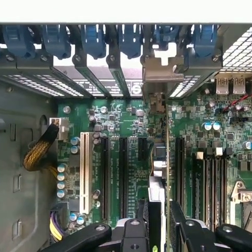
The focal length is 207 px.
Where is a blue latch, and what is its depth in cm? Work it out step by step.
Position in the image: (95, 39)
Edges: (83, 42), (103, 40)
Apparent span = sqrt((103 - 83)**2 + (42 - 40)**2) = 20 px
Physical span ~ 1.1 cm
Depth = focal length * physical span / apparent span = 207 * 1.1 / 20 = 11.4 cm
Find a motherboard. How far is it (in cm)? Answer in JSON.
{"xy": [126, 120], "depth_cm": 23.2}
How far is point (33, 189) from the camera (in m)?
0.195
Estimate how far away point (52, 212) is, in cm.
20.5
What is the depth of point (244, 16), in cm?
8.0
